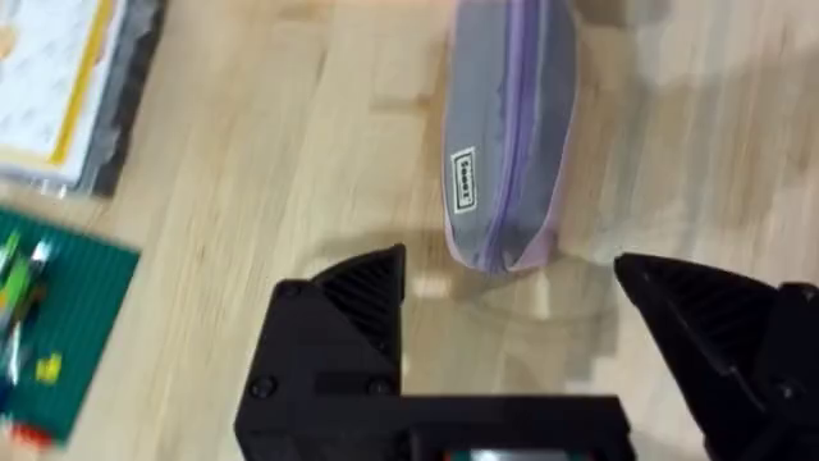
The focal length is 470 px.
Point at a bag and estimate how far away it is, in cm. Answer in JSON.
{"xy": [513, 62], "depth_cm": 26.1}
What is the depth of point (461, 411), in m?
0.102
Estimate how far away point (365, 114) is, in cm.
36.2
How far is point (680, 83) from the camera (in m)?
0.347
